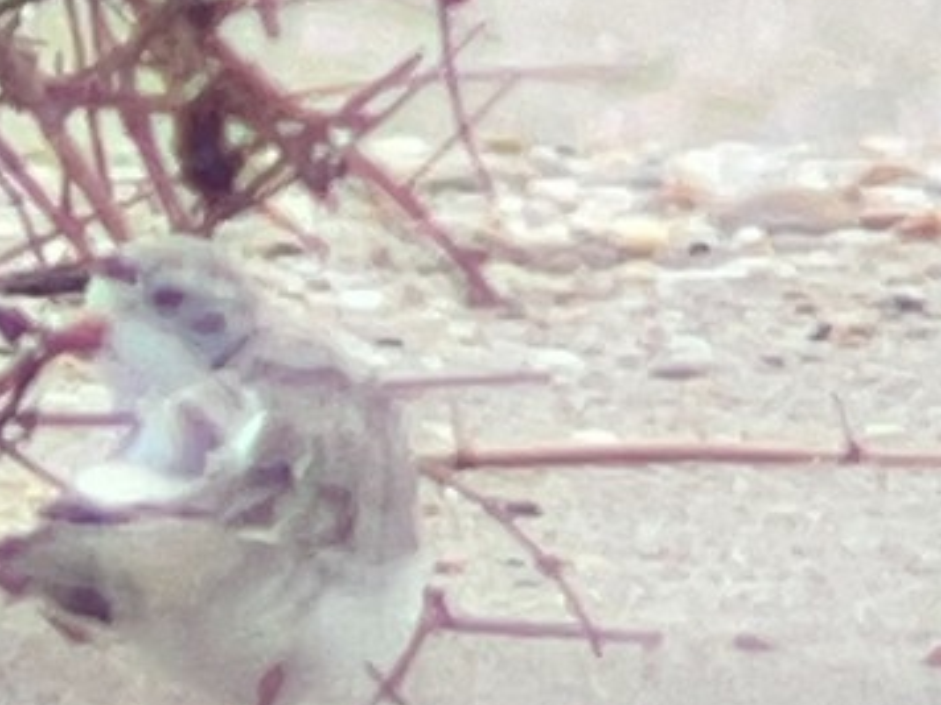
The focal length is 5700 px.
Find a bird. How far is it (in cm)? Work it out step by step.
Pixel: (233, 495)
Edges: (144, 241), (302, 698)
Apparent span = sqrt((302 - 144)^2 + (698 - 241)^2) = 484 px
Physical span: about 11.5 cm
Depth = focal length * physical span / apparent span = 5700 * 11.5 / 484 = 135.4 cm
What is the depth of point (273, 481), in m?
1.336
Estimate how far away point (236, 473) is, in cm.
133.3
